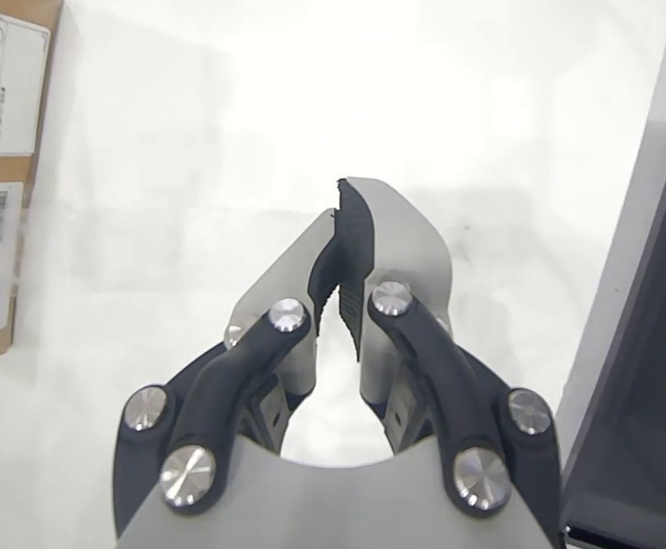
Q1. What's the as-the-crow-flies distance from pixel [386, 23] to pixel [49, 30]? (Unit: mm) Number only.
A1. 191

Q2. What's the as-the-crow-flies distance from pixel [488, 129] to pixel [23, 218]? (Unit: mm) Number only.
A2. 274

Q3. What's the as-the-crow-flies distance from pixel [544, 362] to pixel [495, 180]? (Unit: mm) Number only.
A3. 86

